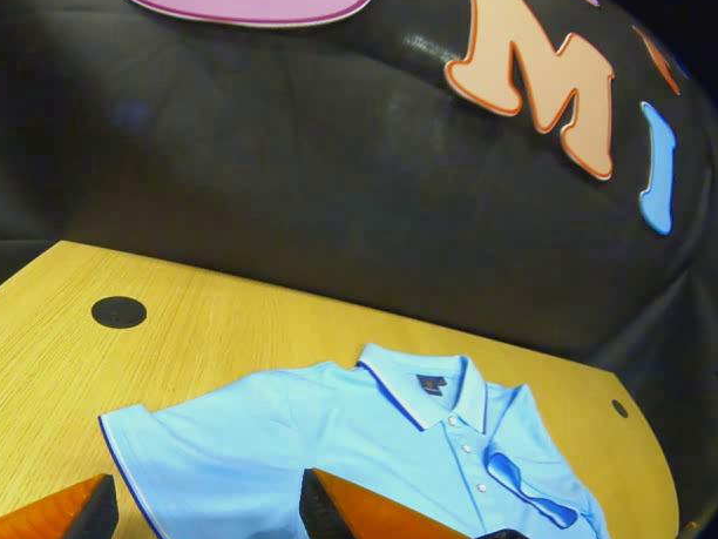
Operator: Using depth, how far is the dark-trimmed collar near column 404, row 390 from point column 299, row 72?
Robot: 352mm
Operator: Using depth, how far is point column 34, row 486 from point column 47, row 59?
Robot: 439mm
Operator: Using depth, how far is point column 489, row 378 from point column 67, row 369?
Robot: 432mm
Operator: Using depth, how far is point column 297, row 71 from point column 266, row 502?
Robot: 408mm
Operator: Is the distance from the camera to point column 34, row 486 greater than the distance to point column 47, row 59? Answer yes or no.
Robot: No
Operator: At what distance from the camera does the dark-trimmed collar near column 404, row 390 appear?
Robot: 315mm
